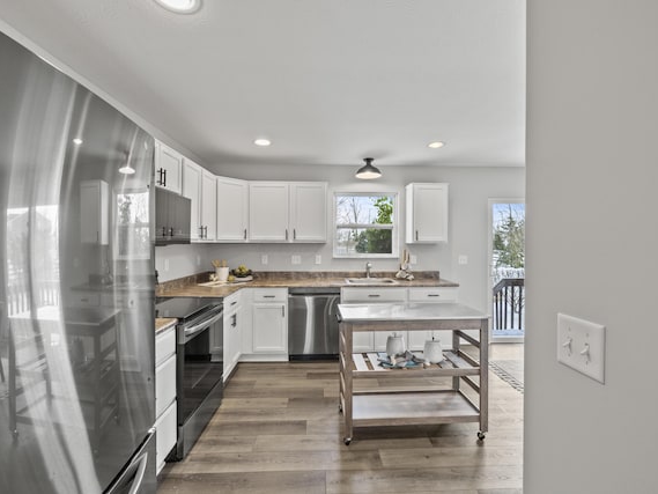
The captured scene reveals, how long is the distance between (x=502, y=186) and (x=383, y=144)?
2.16m

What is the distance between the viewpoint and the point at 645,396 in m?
0.55

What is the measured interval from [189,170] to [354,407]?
102 inches

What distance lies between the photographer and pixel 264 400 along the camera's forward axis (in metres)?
2.88

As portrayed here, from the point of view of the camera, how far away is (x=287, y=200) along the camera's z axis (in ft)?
14.1

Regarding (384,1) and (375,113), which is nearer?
(384,1)

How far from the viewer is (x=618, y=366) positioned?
2.00 ft

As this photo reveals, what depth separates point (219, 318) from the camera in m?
2.76

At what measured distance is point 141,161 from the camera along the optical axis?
3.95ft

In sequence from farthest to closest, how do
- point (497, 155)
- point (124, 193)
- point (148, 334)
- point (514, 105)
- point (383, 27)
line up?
point (497, 155) > point (514, 105) > point (383, 27) > point (148, 334) > point (124, 193)

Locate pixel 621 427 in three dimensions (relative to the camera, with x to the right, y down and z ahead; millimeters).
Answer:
(533, 328, 602)

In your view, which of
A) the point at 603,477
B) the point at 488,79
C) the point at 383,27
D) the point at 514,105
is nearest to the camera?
the point at 603,477

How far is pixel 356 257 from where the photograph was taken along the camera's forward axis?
4.65m

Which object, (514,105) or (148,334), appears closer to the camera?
(148,334)

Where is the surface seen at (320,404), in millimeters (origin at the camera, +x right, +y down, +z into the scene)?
(-67, 1330, 2811)

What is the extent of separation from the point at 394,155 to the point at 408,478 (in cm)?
332

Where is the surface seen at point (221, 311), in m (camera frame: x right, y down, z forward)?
(-0.91, 0.55, 2.83)

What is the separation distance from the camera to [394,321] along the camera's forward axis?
2.23 meters

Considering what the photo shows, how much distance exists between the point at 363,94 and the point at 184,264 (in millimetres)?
2651

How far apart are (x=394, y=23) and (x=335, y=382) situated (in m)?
2.97

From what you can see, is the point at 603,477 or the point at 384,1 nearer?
the point at 603,477

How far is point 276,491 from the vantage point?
72.1 inches

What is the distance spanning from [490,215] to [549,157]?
4278mm
